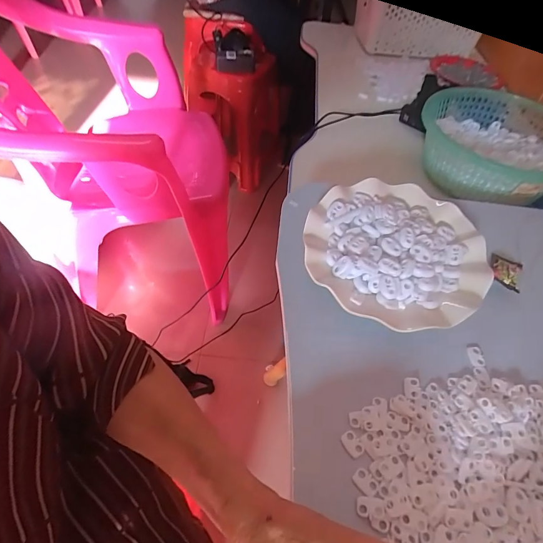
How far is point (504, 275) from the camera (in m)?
0.354
